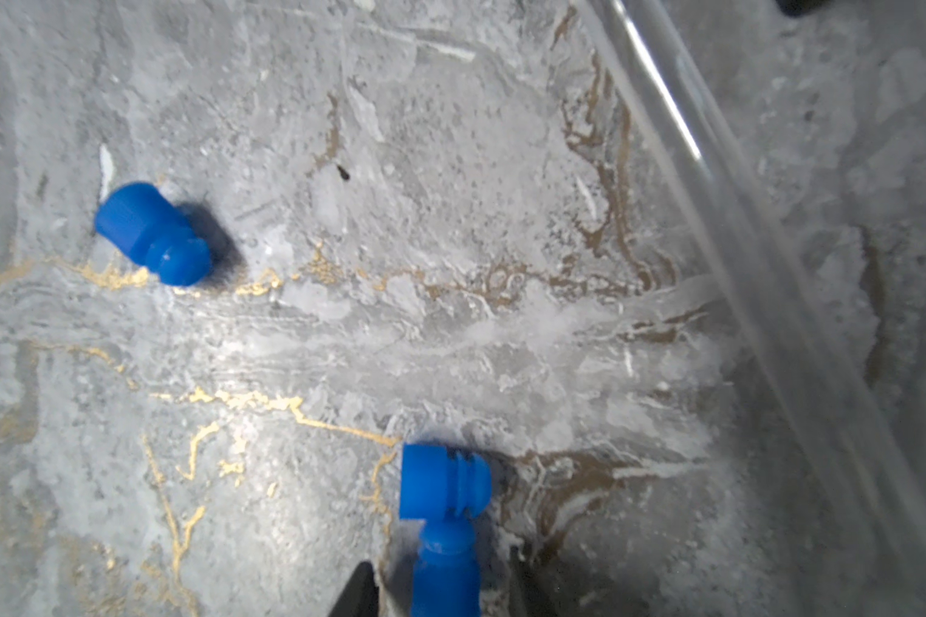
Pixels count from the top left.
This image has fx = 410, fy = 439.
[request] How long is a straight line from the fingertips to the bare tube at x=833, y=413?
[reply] I'd put it at 10.0 cm.
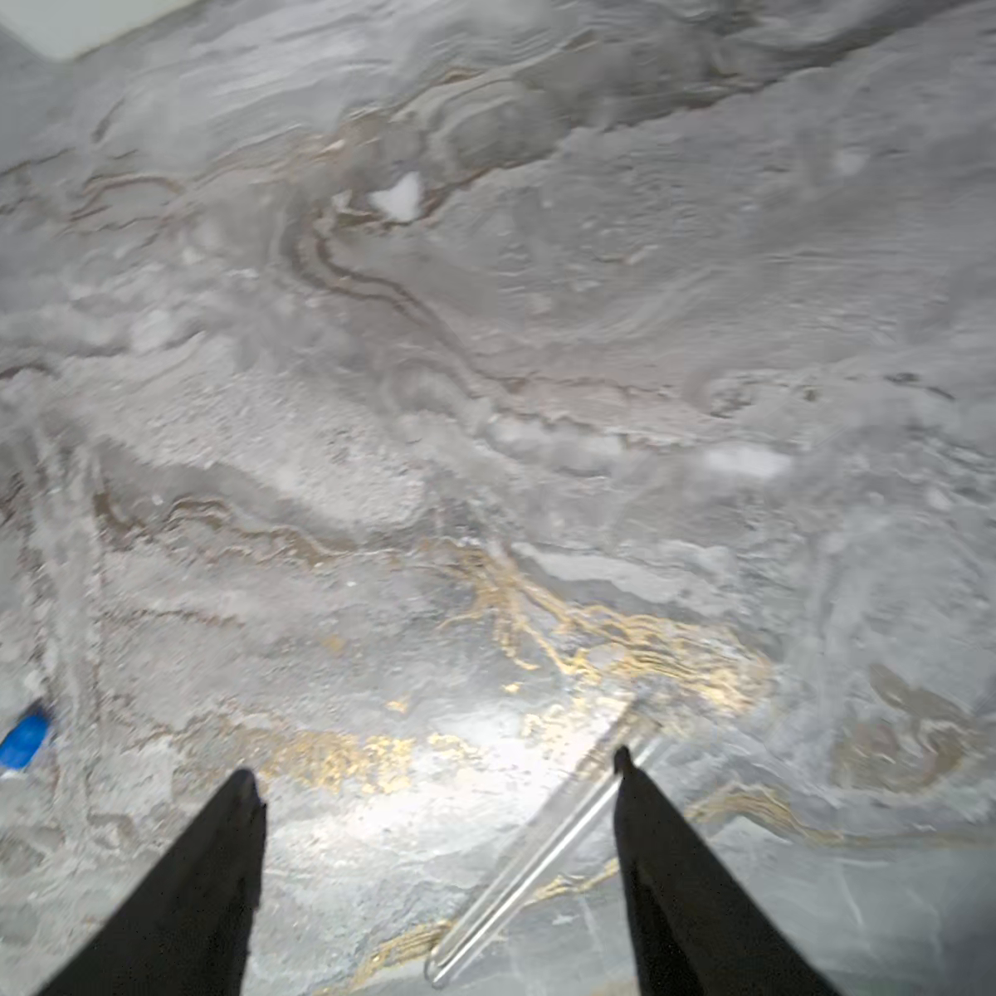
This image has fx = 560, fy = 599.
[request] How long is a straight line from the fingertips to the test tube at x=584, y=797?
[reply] I'd put it at 17.5 cm.
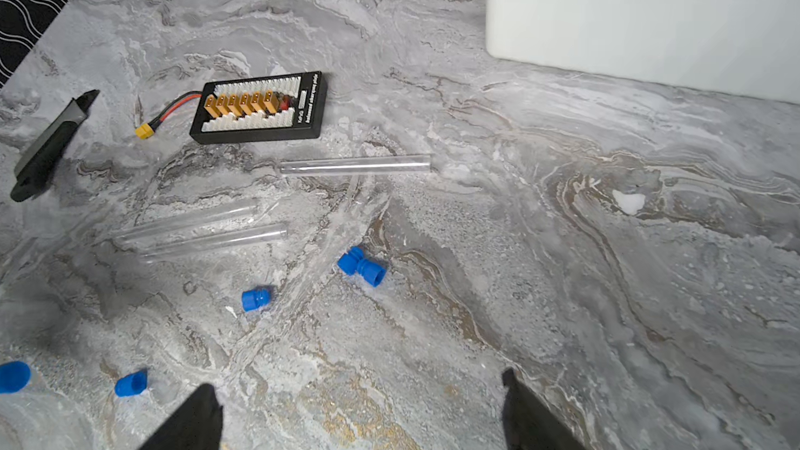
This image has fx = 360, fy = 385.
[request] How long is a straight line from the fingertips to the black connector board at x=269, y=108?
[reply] I'd put it at 33.1 cm.
